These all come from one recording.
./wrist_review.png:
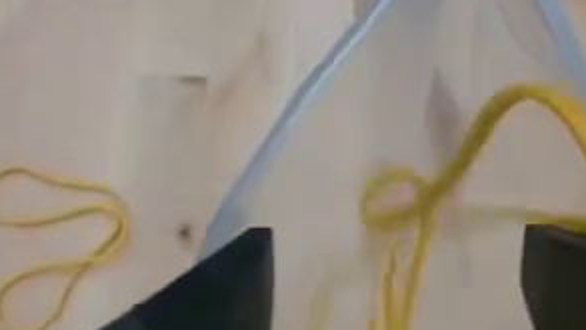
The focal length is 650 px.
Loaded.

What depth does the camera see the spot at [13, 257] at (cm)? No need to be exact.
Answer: It's about 32 centimeters away.
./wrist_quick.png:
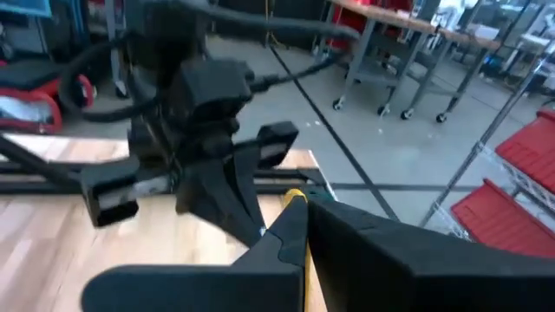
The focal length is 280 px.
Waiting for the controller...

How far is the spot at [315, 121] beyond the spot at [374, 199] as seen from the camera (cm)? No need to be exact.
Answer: 88 centimeters more distance.
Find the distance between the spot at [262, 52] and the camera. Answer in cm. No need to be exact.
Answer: Somewhere near 477 centimeters.
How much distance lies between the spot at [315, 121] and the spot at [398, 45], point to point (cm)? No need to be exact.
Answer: Somewhere around 151 centimeters.
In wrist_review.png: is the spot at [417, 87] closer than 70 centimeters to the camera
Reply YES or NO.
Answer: YES
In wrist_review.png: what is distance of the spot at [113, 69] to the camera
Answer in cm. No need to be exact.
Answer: The depth is 38 centimeters.
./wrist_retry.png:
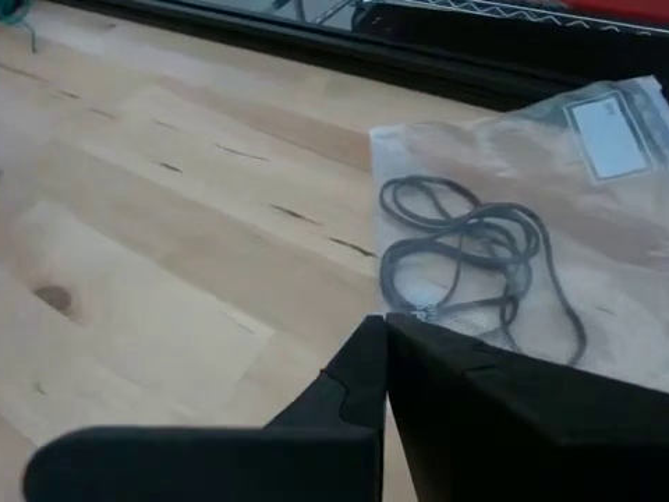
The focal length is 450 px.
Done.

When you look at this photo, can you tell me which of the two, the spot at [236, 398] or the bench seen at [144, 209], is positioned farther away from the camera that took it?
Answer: The farther one is the bench seen at [144, 209].
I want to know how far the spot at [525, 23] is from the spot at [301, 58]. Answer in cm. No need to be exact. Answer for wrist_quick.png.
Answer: Just about 297 centimeters.
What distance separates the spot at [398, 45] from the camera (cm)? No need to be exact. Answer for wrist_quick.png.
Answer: Depth: 330 centimeters.
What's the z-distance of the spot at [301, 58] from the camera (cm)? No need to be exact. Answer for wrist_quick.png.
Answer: Approximately 489 centimeters.
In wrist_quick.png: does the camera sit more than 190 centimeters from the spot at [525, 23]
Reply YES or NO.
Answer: YES
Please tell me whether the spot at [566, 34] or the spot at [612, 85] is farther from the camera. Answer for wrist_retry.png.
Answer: That's the spot at [566, 34].
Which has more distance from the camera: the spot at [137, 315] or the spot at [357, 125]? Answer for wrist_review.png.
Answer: The spot at [357, 125] is further.
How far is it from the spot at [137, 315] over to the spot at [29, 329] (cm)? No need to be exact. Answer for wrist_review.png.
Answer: roughly 25 centimeters
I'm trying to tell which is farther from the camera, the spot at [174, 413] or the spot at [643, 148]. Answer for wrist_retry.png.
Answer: the spot at [643, 148]
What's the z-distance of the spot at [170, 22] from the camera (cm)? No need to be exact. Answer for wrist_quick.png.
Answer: Roughly 21 centimeters from the viewpoint.
